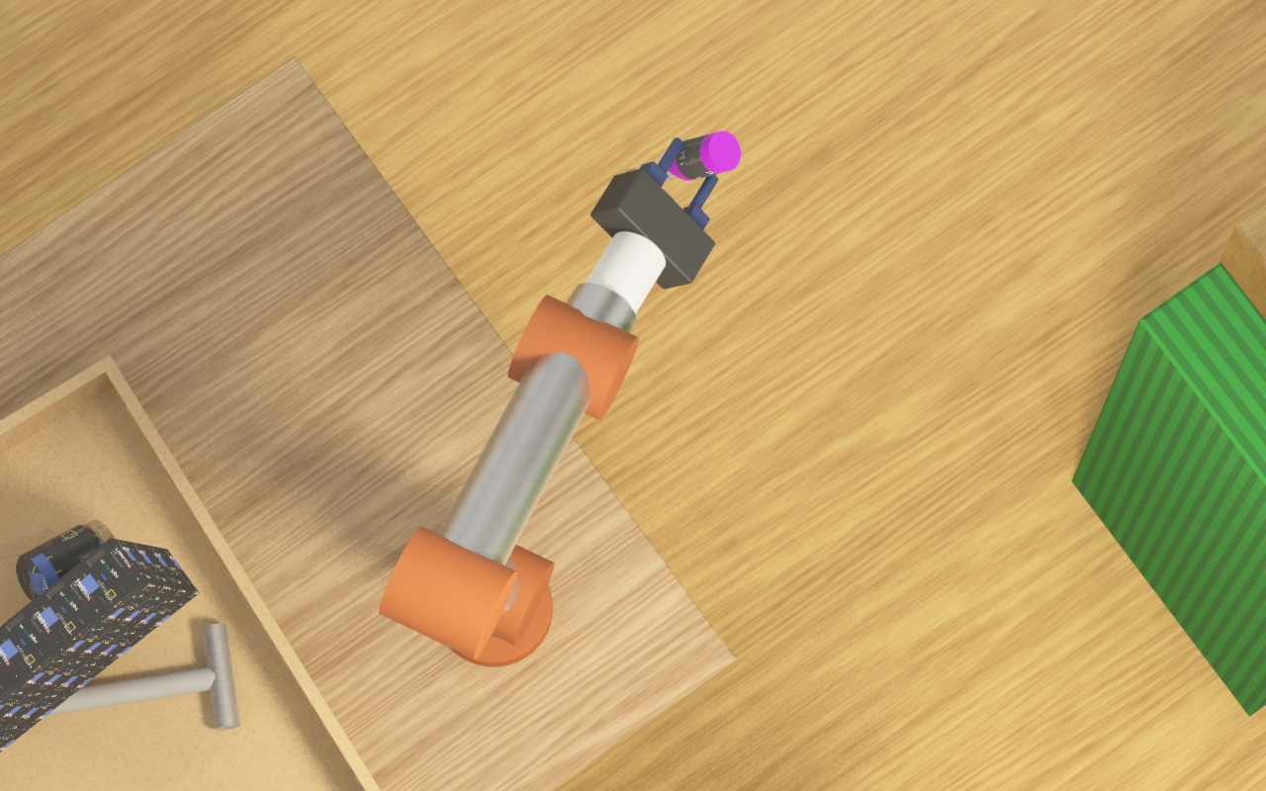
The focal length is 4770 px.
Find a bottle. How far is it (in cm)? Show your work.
Position in the image: (705, 156)
Edge pixels: (671, 164), (738, 147)
Apparent size = √((738 - 671)² + (164 - 147)²) = 69 px
Physical size ≈ 7.5 cm
Depth = focal length · physical size / apparent size = 4770 · 7.5 / 69 = 518.5 cm
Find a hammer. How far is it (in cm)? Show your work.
Position in the image: (173, 684)
Edge pixels: (68, 698), (233, 675)
Apparent size = √((233 - 68)² + (698 - 675)²) = 167 px
Physical size ≈ 17.5 cm
Depth = focal length · physical size / apparent size = 4770 · 17.5 / 167 = 499.9 cm
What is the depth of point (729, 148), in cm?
497.3
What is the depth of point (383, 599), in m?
4.621
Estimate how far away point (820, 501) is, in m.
5.739
